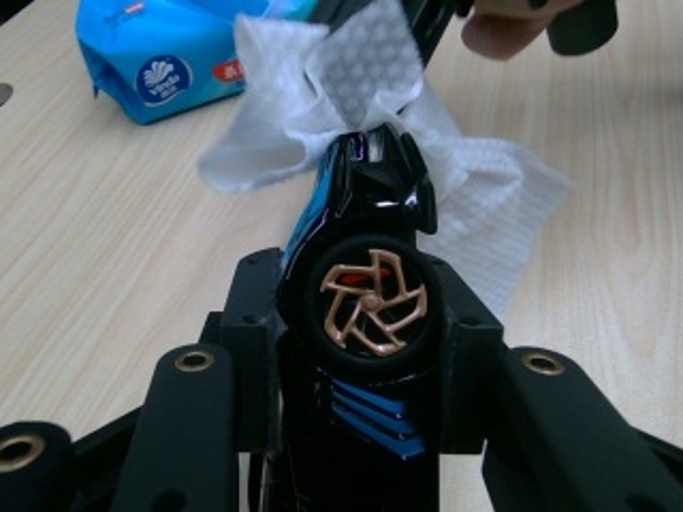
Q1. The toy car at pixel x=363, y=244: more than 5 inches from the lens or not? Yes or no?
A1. no

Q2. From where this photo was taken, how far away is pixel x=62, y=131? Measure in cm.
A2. 30.7 centimetres

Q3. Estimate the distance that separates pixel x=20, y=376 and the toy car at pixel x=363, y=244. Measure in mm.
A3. 198 millimetres

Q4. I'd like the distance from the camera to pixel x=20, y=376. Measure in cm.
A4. 19.7 centimetres

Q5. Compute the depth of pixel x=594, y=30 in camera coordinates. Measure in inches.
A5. 7.4 inches

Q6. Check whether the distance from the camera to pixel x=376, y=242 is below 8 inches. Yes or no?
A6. yes

